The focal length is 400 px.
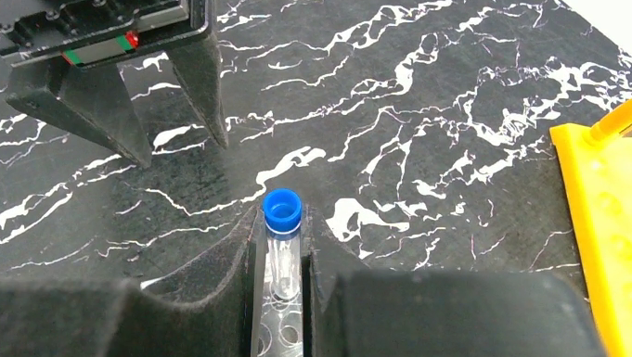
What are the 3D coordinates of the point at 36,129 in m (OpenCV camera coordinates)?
(-0.182, -0.032, 0.253)

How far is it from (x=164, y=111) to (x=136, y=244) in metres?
0.096

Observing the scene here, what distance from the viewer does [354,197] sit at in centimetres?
26.6

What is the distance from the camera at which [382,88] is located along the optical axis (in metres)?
0.317

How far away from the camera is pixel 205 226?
0.240 meters

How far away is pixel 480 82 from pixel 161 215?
0.889 feet

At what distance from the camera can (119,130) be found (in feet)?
0.699

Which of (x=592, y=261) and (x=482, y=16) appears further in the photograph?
(x=482, y=16)

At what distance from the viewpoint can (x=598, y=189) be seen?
0.283 metres

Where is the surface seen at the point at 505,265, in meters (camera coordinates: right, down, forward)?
(0.120, 0.055, 0.259)

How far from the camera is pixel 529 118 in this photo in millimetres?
327

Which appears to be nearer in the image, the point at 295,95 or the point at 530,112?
the point at 295,95

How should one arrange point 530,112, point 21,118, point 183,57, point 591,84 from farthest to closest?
1. point 591,84
2. point 530,112
3. point 21,118
4. point 183,57

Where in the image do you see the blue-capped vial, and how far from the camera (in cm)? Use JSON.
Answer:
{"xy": [281, 219], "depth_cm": 13.2}

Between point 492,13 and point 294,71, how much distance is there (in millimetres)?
217

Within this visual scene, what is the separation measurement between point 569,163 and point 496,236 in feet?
0.289

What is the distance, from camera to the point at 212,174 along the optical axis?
25.8 cm

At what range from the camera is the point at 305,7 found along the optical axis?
349 mm
